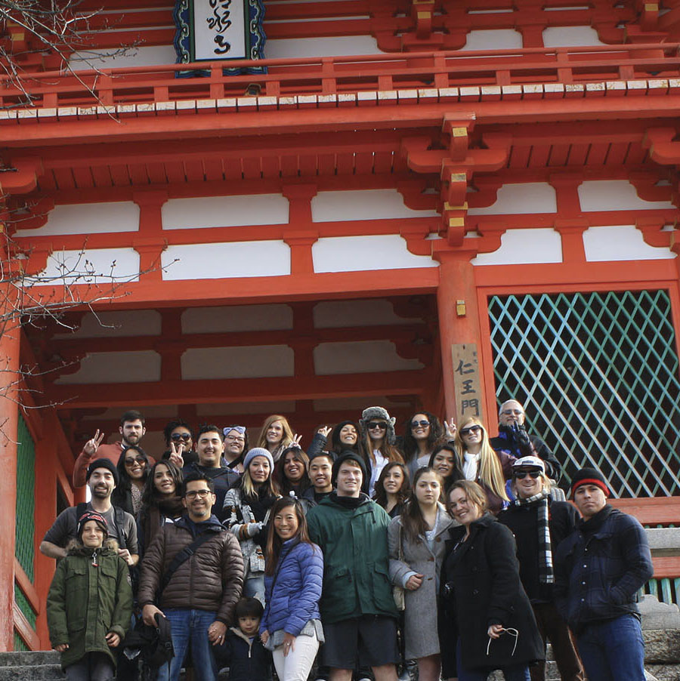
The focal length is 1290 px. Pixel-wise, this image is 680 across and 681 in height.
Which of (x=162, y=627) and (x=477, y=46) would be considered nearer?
(x=162, y=627)

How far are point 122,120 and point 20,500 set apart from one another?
4.22 m

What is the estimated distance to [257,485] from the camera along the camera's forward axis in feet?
28.0

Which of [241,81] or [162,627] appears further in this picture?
[241,81]

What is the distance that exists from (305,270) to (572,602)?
574cm

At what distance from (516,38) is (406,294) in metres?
3.34

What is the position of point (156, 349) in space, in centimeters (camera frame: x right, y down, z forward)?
(-211, 10, 1481)

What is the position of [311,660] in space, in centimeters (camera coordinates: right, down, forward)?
(-16, 180, 728)

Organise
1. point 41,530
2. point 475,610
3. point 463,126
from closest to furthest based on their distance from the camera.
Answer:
point 475,610, point 463,126, point 41,530

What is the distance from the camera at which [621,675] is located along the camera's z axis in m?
6.94

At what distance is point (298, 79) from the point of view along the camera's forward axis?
12.2 meters

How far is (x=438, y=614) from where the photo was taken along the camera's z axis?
7.49 meters

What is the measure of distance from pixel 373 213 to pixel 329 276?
803mm

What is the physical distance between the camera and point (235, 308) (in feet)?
48.4

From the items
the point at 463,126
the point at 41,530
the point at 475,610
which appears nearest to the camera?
the point at 475,610

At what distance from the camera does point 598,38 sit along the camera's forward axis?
44.7 ft

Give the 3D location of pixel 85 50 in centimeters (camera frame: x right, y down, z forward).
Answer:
(-252, -287, 1279)

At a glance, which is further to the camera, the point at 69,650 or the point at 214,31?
the point at 214,31

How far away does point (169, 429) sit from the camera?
9703 mm

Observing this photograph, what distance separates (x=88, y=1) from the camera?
13.7m

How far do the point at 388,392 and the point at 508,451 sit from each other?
547 centimetres

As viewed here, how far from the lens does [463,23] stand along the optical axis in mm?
13656

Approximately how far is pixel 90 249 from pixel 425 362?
4232 mm
